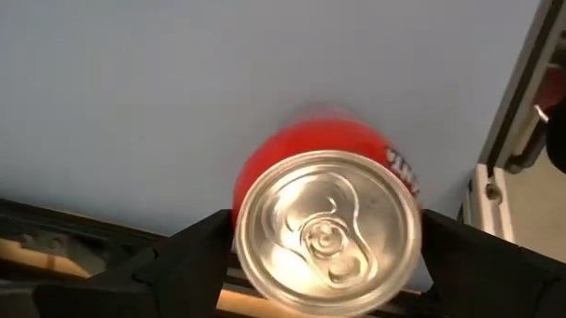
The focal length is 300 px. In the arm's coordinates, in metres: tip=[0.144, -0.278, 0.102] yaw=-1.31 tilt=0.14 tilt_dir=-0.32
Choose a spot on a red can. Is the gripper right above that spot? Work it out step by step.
Red can: at (328, 232)
Where the gripper would land: (325, 223)
Error right in the picture ≈ -0.003 m
Error up in the picture ≈ 0.008 m (measured parallel to the ground, though from here the point appears below the landing spot)
Picture right, in the arm's axes = (cos(yaw), sin(yaw)) = (cos(-1.31), sin(-1.31)) = (0.258, -0.966)
Picture up, in the arm's axes = (-sin(yaw), cos(yaw)) = (0.966, 0.258)
Move = error right · picture right + error up · picture up = -0.003 · (0.258, -0.966) + 0.008 · (0.966, 0.258) = (0.007, 0.005) m
Target = tip + move = (0.144, -0.278) + (0.007, 0.005) = (0.151, -0.273) m
Length of the move = √(0.007² + 0.005²) = 0.009 m
Lined up (within 0.02 m)? 0.009 < 0.02, so yes
